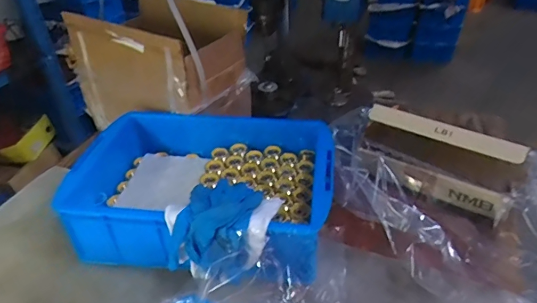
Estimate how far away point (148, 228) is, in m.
0.58
